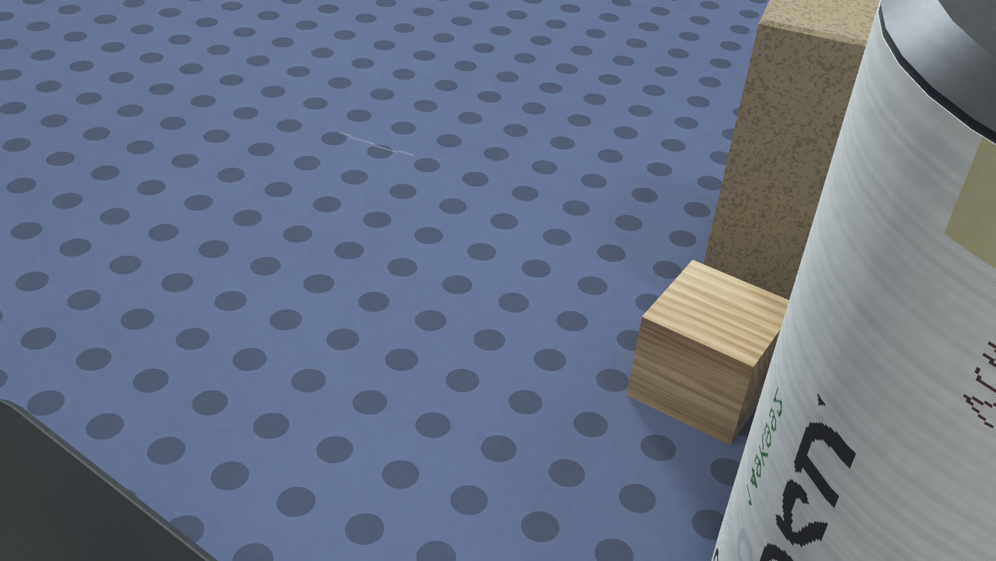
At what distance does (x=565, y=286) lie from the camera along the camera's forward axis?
24.7cm

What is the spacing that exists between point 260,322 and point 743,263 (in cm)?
10.4

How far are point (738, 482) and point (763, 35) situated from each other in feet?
0.276

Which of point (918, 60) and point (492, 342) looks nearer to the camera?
point (918, 60)

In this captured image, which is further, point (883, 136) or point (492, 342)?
point (492, 342)

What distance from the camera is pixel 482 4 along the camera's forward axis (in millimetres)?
364

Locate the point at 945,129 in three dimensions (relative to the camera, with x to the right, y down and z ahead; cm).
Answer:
(4.3, -1.5, 10.4)

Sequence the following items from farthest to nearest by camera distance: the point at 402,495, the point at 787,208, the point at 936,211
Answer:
the point at 787,208 → the point at 402,495 → the point at 936,211

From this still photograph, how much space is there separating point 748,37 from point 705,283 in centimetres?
16.8

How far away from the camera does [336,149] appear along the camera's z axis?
11.27 inches

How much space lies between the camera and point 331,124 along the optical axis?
296 millimetres

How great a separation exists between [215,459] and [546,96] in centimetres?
16.1

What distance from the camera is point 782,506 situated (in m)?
0.144

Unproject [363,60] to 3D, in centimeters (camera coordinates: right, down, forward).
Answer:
(-4.1, -6.7, 32.7)

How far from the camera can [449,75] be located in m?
0.323

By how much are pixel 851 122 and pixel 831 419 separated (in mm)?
36

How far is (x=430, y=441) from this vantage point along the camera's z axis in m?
0.207

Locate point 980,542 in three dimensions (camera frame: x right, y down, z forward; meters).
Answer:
(0.053, 0.029, 0.117)

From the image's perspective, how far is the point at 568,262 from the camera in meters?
0.254

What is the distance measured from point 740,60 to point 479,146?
102mm

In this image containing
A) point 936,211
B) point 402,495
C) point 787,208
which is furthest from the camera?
point 787,208

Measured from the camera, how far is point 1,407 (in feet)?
0.642

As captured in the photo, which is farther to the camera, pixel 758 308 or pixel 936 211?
pixel 758 308
